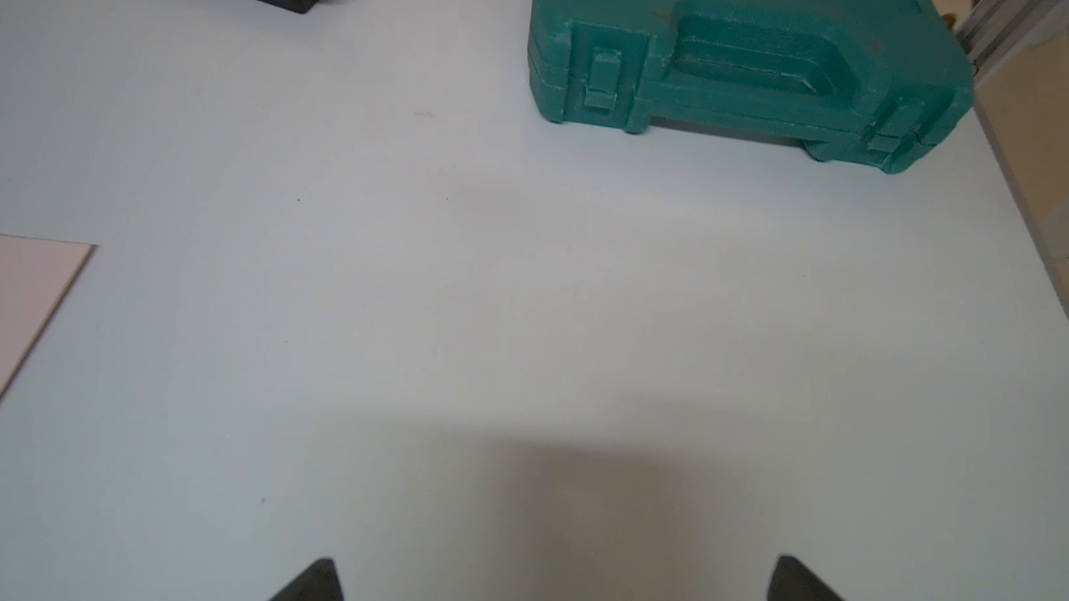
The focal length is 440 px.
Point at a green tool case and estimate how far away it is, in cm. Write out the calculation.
Location: (810, 50)
Edges: (529, 65), (969, 65)
Span in the image = 969 - 529 = 440 px
Actual span ≈ 23.9 cm
Depth = focal length * actual span / span in the image = 440 * 23.9 / 440 = 23.9 cm
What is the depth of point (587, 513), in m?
0.168
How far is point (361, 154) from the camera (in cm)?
22.9
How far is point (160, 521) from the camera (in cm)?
14.9
